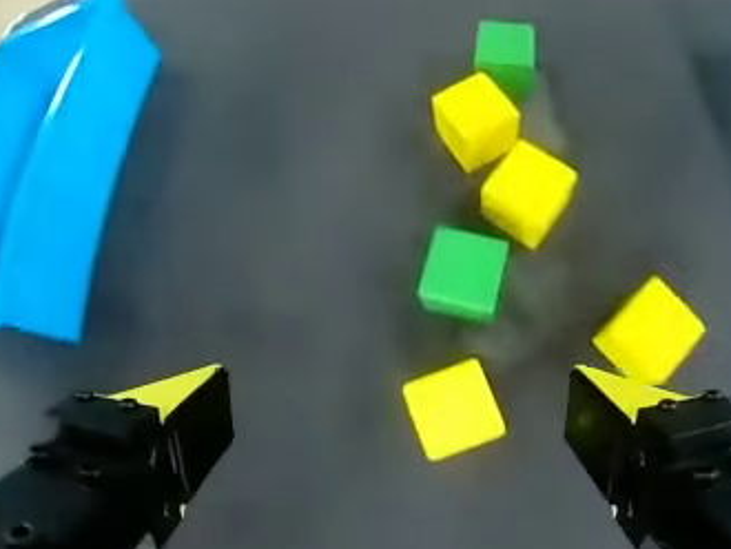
Prompt: Not the length, the width: how wide is the green cube located at <461, 275>?
(a) 2.8 centimeters (b) 1.3 centimeters
Response: a

Prompt: Distance from camera: which is greater, the green cube located at <461, 275> or the blue bin located at <87, 80>?
(a) the blue bin (b) the green cube
Response: a

